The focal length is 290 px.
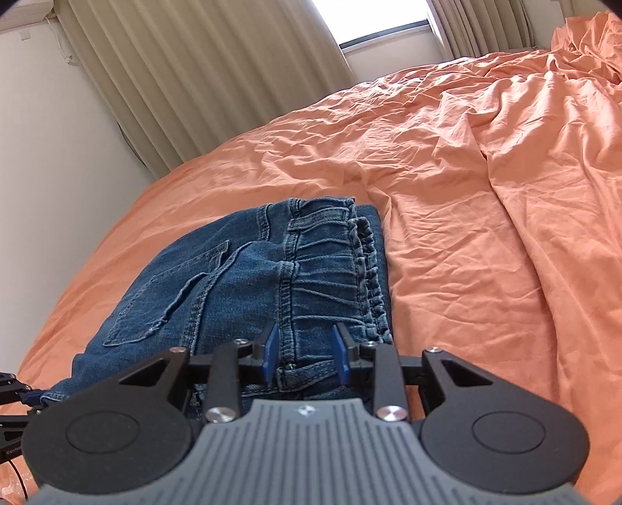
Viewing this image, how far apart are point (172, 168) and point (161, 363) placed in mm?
1823

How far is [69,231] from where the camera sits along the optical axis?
41.09 inches

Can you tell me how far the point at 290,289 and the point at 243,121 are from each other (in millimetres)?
1470

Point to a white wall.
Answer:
[47,163]

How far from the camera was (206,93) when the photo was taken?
4.347ft

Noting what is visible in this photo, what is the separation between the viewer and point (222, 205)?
0.461 meters

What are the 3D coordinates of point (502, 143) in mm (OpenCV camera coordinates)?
(230, -136, 265)

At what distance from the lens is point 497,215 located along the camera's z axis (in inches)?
8.31

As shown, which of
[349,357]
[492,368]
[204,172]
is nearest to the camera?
[349,357]

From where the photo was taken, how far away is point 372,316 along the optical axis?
0.178m

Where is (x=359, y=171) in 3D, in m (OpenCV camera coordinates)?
(0.061, -0.105, 0.331)

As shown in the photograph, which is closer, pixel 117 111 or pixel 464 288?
pixel 464 288

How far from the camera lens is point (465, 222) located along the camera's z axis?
22.5 centimetres

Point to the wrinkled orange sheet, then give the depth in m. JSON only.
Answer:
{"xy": [486, 194], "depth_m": 0.237}

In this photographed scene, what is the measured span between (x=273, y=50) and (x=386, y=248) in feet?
4.612

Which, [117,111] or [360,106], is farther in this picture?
[117,111]

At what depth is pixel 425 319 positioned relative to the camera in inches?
6.90

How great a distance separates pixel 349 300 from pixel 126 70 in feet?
6.253

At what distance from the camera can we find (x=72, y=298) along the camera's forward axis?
537 millimetres

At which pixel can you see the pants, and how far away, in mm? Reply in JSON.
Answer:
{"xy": [241, 288], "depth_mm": 215}
